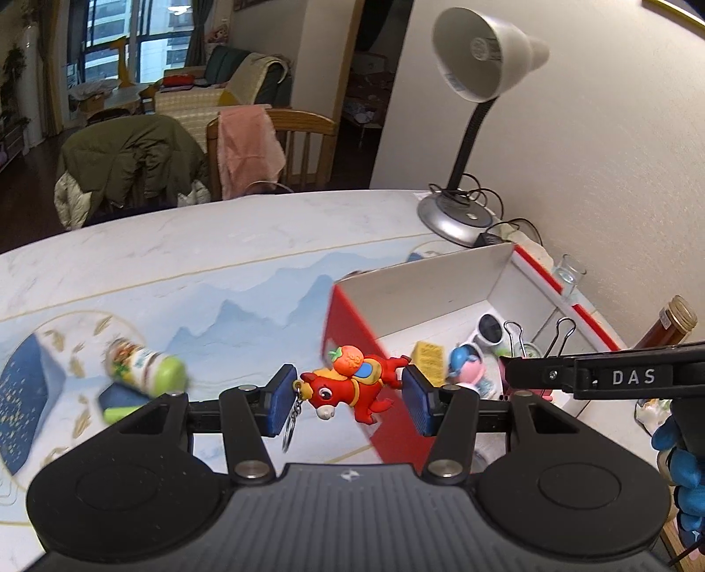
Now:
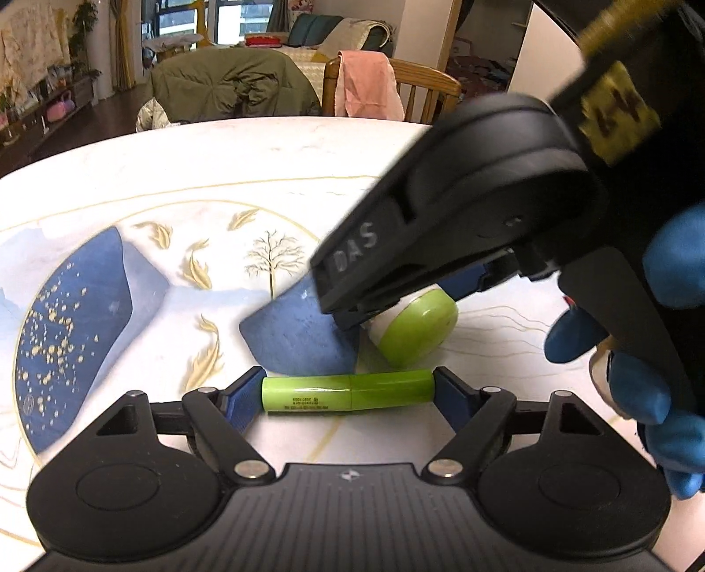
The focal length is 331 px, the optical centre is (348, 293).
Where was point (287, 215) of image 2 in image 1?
[127, 320]
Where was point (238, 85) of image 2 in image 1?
[136, 151]
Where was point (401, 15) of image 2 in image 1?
[298, 48]
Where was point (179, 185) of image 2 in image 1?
[68, 297]
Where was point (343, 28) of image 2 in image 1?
[246, 66]
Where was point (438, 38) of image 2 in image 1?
[335, 67]
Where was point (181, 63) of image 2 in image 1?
[87, 136]
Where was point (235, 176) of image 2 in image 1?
[101, 287]
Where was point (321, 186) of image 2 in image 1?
[152, 290]
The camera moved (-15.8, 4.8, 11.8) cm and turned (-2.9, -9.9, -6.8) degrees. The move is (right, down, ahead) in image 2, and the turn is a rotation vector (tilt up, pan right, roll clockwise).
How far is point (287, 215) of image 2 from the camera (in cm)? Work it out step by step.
Match in image 1: (127, 320)
Lens distortion: too large to triangulate
Estimated depth ~ 25.6 cm
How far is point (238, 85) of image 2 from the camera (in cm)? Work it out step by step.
Match in image 1: (136, 151)
Lens distortion: too large to triangulate
Estimated depth ~ 84.7 cm
